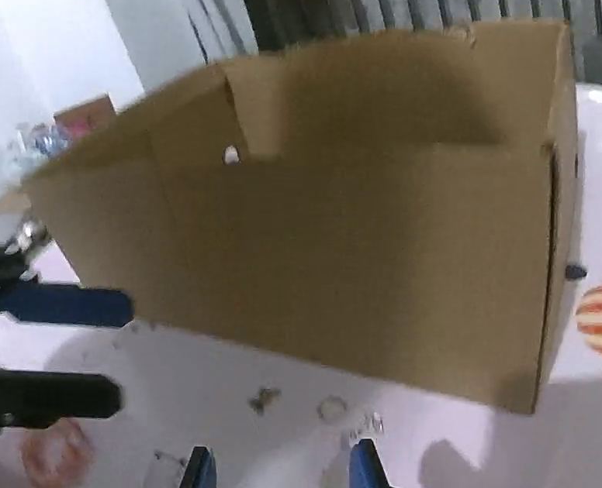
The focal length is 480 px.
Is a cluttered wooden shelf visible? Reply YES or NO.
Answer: NO
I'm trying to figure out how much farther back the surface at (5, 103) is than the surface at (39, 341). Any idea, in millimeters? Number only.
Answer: 1142
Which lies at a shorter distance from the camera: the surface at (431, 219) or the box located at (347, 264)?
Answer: surface at (431, 219)
